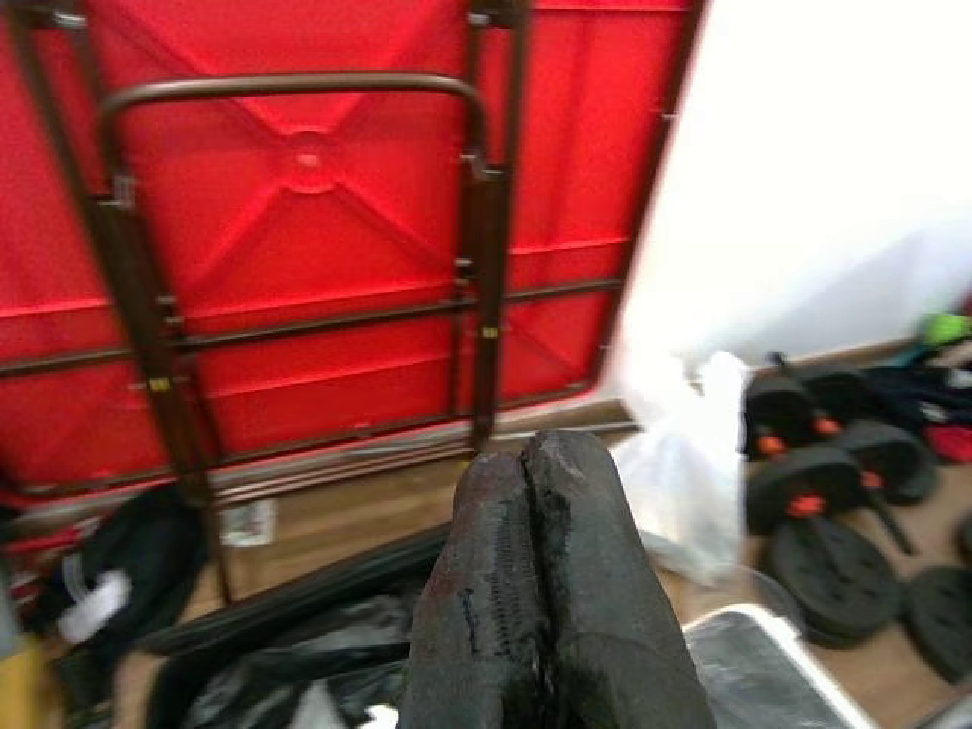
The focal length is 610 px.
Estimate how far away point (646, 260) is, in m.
1.007
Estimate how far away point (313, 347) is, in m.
0.790
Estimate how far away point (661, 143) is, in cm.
77.9
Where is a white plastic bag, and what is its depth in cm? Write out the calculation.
Location: (679, 470)
Edges: (675, 570), (681, 364)
Size in the image = √((681 - 675)² + (570 - 364)²) = 206 px
Physical size ≈ 34.1 cm
Distance = focal length × physical size / size in the image = 610 × 34.1 / 206 = 101.0 cm
